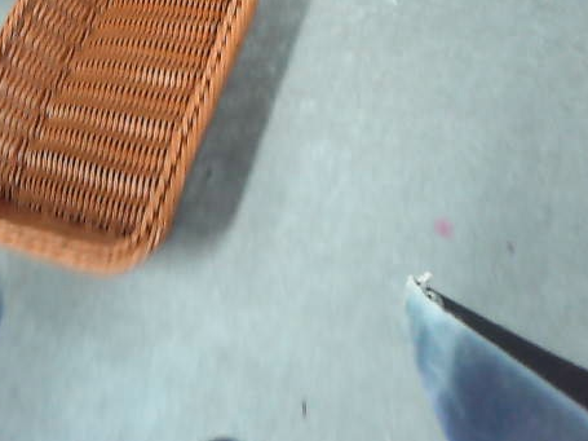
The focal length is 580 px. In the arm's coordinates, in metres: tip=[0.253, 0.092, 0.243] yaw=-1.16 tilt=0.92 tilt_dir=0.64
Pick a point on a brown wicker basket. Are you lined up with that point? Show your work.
Brown wicker basket: pixel (65, 154)
Where the gripper would land if it went straight down: (330, 421)
Offset right in the picture ≈ -0.184 m
Offset up in the picture ≈ 0.194 m
Picture right, in the arm's axes = (cos(yaw), sin(yaw)) = (cos(-1.16), sin(-1.16)) = (0.399, -0.917)
Picture up, in the arm's axes = (-sin(yaw), cos(yaw)) = (0.917, 0.399)
Move = offset right × picture right + offset up × picture up = -0.184 × (0.399, -0.917) + 0.194 × (0.917, 0.399) = (0.104, 0.246) m
Goal = tip + move = (0.253, 0.092) + (0.104, 0.246) = (0.357, 0.338) m
Length of the move = √(0.104² + 0.246²) = 0.267 m
Lined up (within 0.02 m)? 0.267 ≥ 0.02, so no
